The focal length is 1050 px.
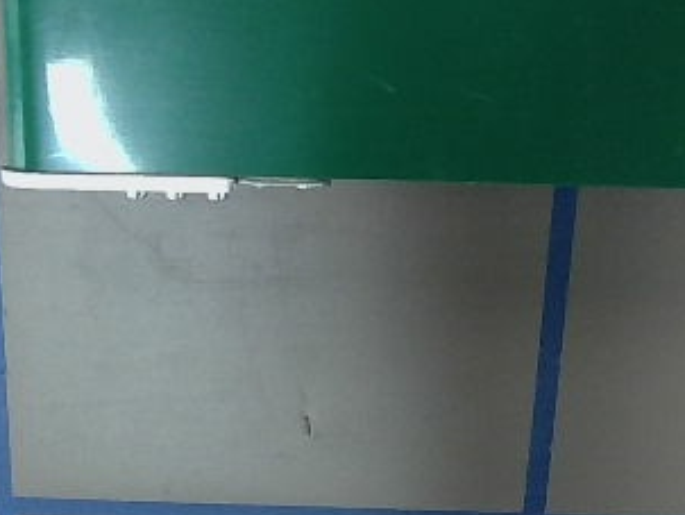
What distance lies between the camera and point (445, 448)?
469mm

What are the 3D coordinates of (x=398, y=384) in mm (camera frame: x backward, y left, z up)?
(-460, -24, -56)

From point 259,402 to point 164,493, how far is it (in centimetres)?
6.2

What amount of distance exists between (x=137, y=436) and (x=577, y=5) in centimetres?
25.9

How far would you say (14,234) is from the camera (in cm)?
43.8

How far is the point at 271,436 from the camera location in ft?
1.523

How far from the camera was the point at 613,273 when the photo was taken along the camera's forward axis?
0.451 metres

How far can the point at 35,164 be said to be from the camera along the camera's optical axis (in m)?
0.356

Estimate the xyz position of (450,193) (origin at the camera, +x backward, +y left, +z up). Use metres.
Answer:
(-0.439, -0.044, 0.026)

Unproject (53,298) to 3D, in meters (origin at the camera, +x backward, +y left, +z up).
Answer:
(-0.445, 0.125, -0.018)

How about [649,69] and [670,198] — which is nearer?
[649,69]

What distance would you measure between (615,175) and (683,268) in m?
0.104

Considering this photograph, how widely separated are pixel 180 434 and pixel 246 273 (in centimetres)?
8.1

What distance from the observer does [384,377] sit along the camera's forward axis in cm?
45.9

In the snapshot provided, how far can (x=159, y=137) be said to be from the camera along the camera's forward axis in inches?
14.02

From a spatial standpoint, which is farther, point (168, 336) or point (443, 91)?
point (168, 336)

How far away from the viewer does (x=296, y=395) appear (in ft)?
1.509

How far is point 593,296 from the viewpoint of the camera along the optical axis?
1.486ft

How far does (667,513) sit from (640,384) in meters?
0.065

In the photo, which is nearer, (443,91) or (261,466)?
(443,91)

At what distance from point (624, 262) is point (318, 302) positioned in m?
0.130
